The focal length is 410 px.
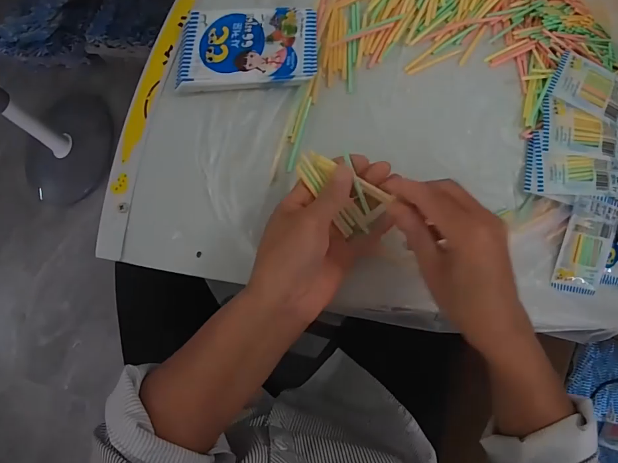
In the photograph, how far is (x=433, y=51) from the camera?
1.091 feet

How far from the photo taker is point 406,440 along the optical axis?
416mm

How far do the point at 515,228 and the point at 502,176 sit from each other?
0.160ft

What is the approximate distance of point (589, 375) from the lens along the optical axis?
0.434 m

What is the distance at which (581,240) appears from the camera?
323 mm

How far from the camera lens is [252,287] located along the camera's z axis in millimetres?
245

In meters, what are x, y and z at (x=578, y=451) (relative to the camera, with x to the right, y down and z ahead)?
(0.188, 0.166, 0.219)

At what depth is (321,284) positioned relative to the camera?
0.260 meters

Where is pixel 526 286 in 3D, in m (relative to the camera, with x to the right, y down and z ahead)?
(0.193, 0.049, 0.326)

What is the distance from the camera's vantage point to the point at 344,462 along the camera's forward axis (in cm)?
29.0

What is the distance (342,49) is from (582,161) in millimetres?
246

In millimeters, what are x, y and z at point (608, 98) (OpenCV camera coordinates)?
(285, -143, 308)

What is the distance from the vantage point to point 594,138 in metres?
0.311

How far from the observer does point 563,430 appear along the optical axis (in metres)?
0.229
